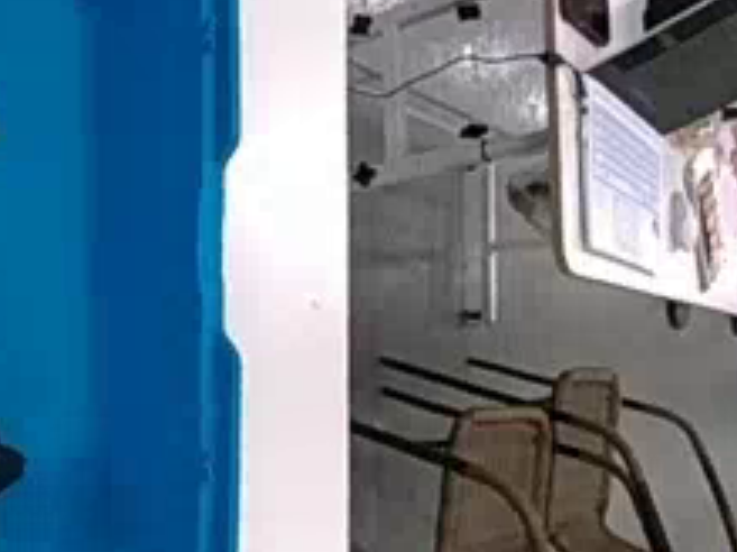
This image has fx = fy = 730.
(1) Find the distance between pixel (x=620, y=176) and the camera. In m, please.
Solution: Roughly 1.154 m
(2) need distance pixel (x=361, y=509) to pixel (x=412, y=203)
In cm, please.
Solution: Roughly 83.4 cm
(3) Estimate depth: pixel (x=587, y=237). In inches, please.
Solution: Roughly 40.5 in
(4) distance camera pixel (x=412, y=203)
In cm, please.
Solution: Roughly 207.3 cm
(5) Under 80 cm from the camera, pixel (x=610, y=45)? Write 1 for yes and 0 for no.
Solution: 0
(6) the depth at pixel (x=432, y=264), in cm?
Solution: Roughly 212.9 cm
